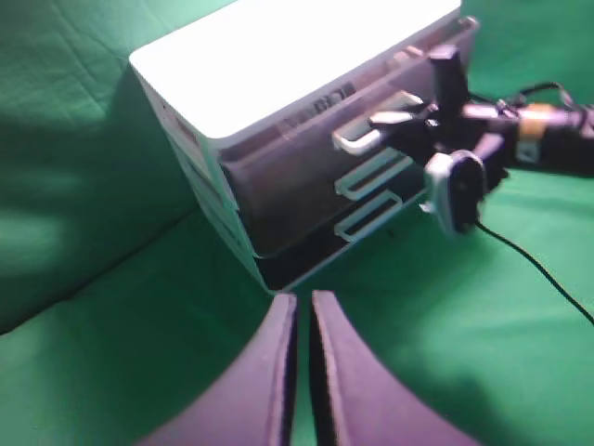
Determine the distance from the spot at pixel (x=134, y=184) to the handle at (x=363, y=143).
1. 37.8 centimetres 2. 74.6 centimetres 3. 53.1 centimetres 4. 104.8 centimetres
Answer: 1. 37.8 centimetres
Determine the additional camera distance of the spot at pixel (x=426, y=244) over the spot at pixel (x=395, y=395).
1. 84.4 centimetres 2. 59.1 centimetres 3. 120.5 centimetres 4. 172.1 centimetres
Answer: 2. 59.1 centimetres
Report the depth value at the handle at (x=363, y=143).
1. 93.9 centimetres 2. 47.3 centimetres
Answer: 2. 47.3 centimetres
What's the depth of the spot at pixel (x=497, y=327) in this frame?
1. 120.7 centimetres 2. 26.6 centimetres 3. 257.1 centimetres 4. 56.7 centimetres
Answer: 4. 56.7 centimetres
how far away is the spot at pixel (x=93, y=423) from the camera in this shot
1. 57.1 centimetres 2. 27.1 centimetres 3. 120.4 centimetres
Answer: 1. 57.1 centimetres
